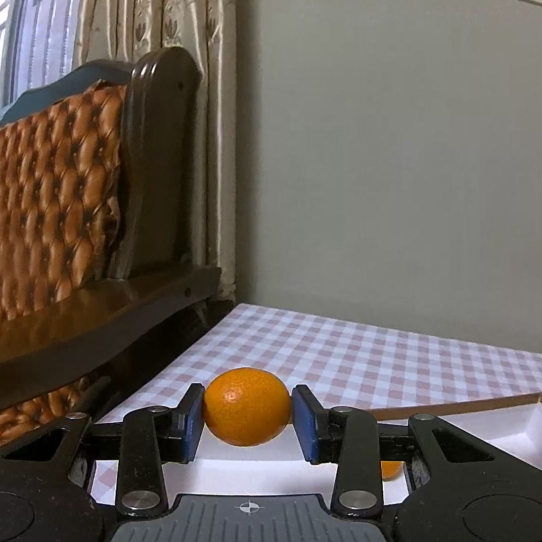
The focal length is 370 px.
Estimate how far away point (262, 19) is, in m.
0.461
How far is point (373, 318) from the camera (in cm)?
54.1
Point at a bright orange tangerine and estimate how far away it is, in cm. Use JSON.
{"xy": [245, 403], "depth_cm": 12.7}
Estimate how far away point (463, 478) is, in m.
0.061
